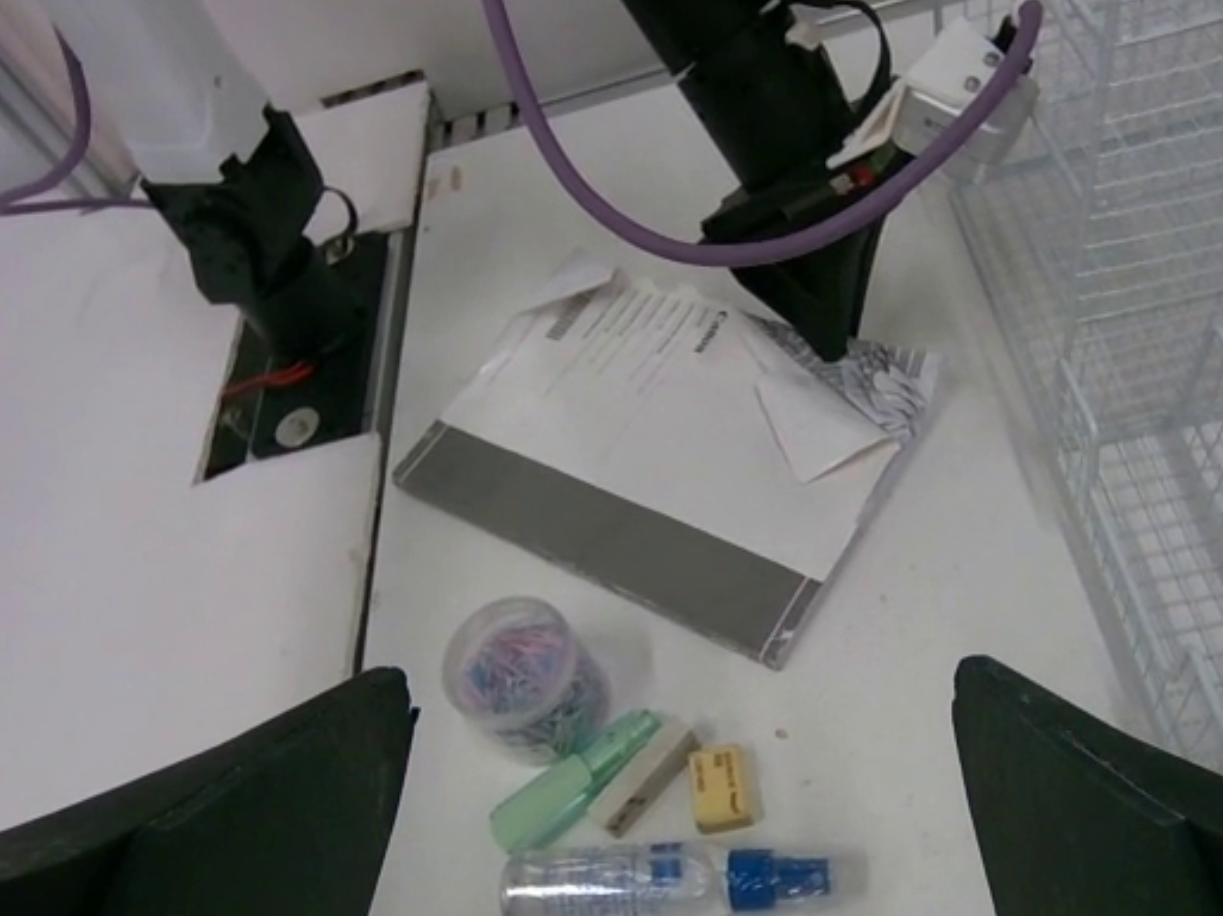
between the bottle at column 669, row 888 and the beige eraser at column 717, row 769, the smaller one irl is the beige eraser.
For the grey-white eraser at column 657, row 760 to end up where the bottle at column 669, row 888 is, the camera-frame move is 1 centimetre right, 4 centimetres down and 4 centimetres back.
